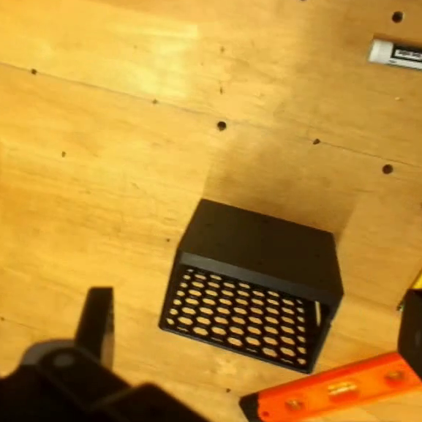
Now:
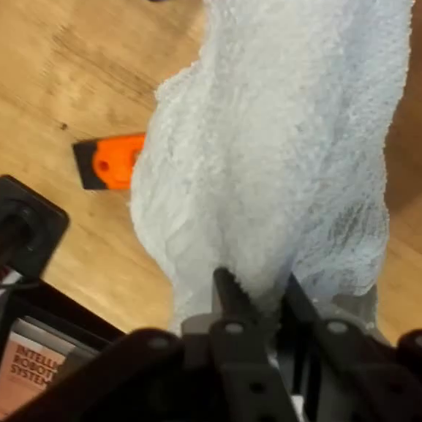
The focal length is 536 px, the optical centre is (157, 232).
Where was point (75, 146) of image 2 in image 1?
[240, 401]
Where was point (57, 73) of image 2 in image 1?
[216, 359]
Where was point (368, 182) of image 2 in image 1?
out of view
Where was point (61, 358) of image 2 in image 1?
out of view
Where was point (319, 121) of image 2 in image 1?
out of view
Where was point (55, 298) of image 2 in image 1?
out of view
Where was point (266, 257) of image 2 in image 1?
out of view
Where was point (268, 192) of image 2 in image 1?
out of view
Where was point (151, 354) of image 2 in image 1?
on the gripper
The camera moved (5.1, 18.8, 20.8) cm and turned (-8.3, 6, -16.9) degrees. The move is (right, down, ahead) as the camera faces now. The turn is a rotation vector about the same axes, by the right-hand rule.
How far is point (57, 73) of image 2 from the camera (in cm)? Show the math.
Same point in image 1: (216, 359)
Lens distortion: small
With the camera's turn undone = (216, 359) rotated by (8.3, -6, 16.9) degrees = (132, 283)
Shift in y = 283 − 73 = 210 px
Pixels from centre = 283 − 232 = 51 px
Depth = (focal length × move down − pixels from centre × move ahead) / shift = (536 × 18.8 − 51 × 20.8) / 210 = (10076.8 − 1060.8) / 210 = 9016 / 210 = 42.9 cm
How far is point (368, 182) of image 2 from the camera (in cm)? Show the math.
Same point in image 1: out of view, so can't triangulate
Depth by eye ≈ 16.8 cm
